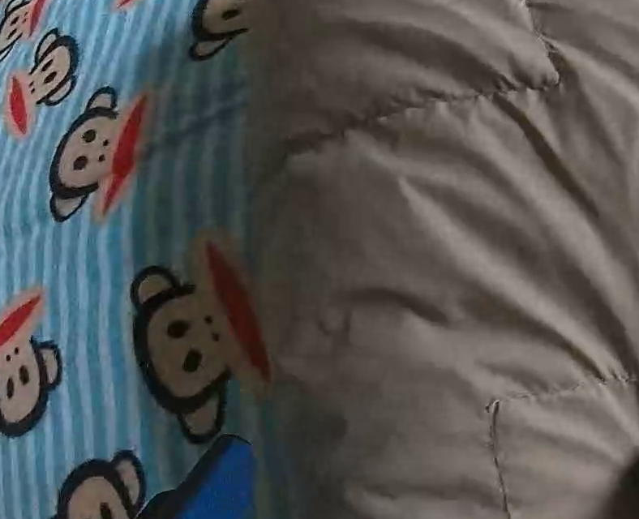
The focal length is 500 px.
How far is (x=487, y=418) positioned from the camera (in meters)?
0.084

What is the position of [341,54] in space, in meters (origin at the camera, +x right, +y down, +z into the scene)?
(0.003, -0.048, 0.110)

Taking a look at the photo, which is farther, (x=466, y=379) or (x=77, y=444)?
(x=77, y=444)

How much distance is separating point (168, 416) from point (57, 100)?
222 millimetres

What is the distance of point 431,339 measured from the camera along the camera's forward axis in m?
0.090

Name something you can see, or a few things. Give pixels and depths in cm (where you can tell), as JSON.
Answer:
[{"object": "khaki puffer jacket", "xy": [569, 199]}, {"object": "blue monkey-print blanket", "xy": [42, 166], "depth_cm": 27.1}]

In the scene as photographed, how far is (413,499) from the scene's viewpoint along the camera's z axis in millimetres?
83

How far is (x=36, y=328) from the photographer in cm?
23.4

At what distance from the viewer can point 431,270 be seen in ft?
0.302

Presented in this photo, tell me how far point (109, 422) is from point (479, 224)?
0.603ft

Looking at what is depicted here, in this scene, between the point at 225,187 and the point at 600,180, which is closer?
the point at 600,180

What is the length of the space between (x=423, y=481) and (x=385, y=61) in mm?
88

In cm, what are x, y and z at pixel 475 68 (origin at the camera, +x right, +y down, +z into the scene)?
(3.2, -4.2, 9.9)

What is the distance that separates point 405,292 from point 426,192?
0.020m

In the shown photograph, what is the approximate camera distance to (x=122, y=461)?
19.3 cm

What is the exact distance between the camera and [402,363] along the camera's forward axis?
3.58 inches

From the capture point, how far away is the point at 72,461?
0.203 meters

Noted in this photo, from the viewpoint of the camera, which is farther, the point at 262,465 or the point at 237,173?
the point at 237,173
